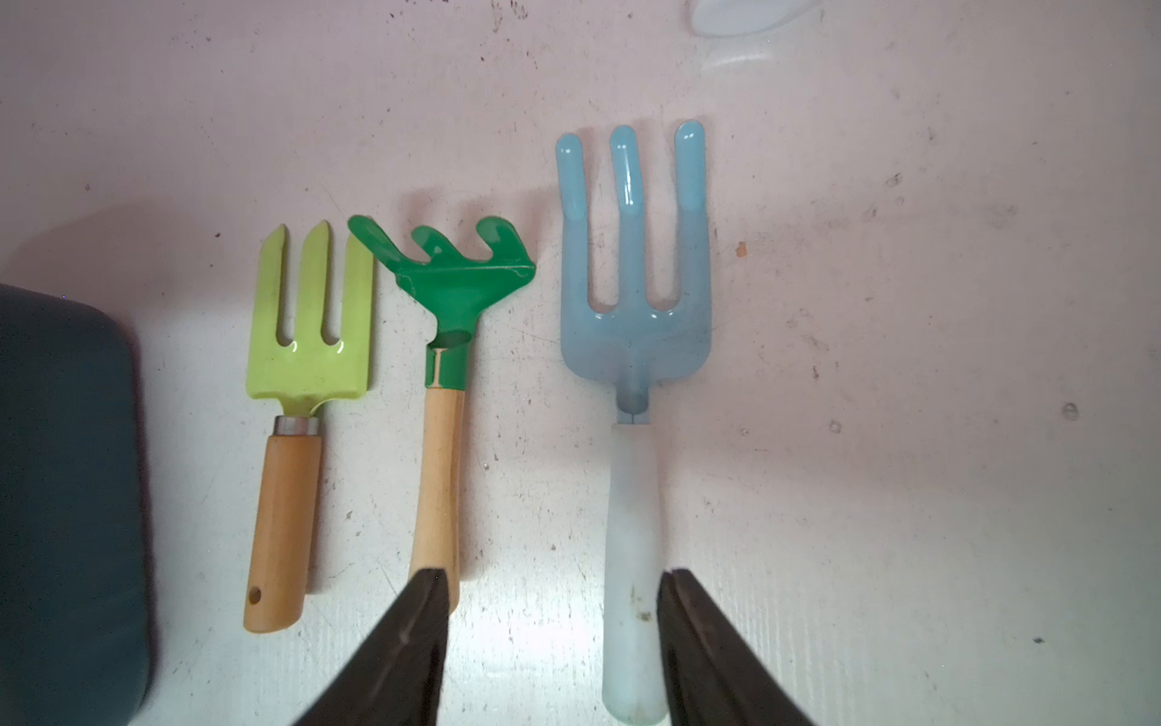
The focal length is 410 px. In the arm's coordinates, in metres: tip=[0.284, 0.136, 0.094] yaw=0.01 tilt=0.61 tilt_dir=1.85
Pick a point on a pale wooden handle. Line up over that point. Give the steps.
Pale wooden handle: at (280, 555)
Going straight down, the gripper lands at: (602, 512)
Gap right in the picture: about -0.143 m
Gap up in the picture: about -0.020 m
Picture right, in the arm's axes = (cos(yaw), sin(yaw)) = (cos(0.01), sin(0.01)) = (1.000, 0.010)
Picture up, in the arm's axes = (-sin(yaw), cos(yaw)) = (-0.010, 1.000)
Move = gap right * picture right + gap up * picture up = -0.143 * (1.000, 0.010) + (-0.020) * (-0.010, 1.000) = (-0.143, -0.021) m
Goal = tip + move = (0.284, 0.136) + (-0.143, -0.021) = (0.141, 0.115) m
Distance to move = sqrt((-0.143)^2 + (-0.021)^2) = 0.145 m
Lined up to begin with (within 0.02 m)? 0.145 >= 0.02, so no
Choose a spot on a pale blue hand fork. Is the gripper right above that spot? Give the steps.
Pale blue hand fork: at (635, 346)
Going straight down, the gripper lands at: (602, 512)
Gap right in the picture: about 0.016 m
Gap up in the picture: about 0.066 m
Picture right, in the arm's axes = (cos(yaw), sin(yaw)) = (cos(0.01), sin(0.01)) = (1.000, 0.010)
Picture up, in the arm's axes = (-sin(yaw), cos(yaw)) = (-0.010, 1.000)
Move = gap right * picture right + gap up * picture up = 0.016 * (1.000, 0.010) + 0.066 * (-0.010, 1.000) = (0.015, 0.066) m
Goal = tip + move = (0.284, 0.136) + (0.015, 0.066) = (0.299, 0.202) m
Distance to move = sqrt(0.015^2 + 0.066^2) = 0.068 m
Lined up (within 0.02 m)? 0.068 >= 0.02, so no
